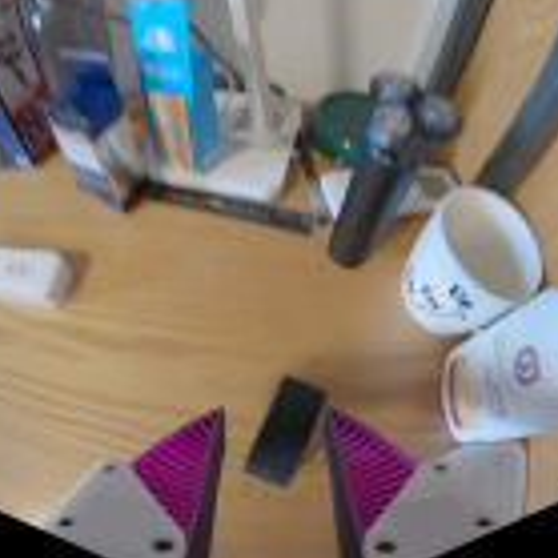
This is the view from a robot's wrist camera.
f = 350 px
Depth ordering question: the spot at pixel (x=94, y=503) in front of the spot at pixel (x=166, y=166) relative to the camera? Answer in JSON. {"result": true}
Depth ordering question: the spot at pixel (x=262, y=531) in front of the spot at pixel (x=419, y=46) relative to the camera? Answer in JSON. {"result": true}
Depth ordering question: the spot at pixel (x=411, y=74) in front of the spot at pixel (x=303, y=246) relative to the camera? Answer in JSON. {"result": false}
